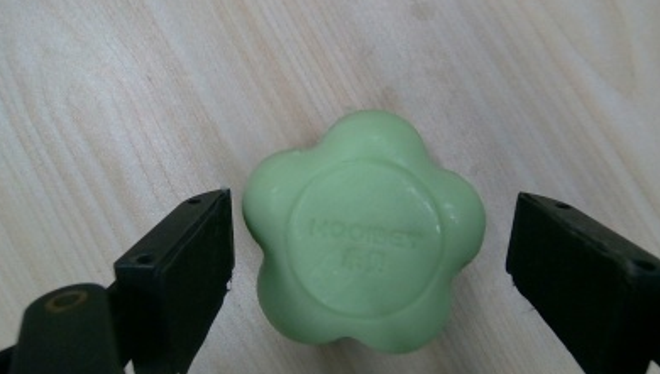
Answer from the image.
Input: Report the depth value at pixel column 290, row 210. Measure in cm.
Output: About 9.1 cm.
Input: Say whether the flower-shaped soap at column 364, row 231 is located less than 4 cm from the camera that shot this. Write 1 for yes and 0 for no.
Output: 0
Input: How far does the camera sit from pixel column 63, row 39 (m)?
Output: Depth: 0.121 m.
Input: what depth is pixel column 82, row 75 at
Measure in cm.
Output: Roughly 12.2 cm.
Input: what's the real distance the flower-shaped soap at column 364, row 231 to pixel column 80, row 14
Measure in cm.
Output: They're about 11.8 cm apart.
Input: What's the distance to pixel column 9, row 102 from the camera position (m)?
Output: It's roughly 0.121 m from the lens.
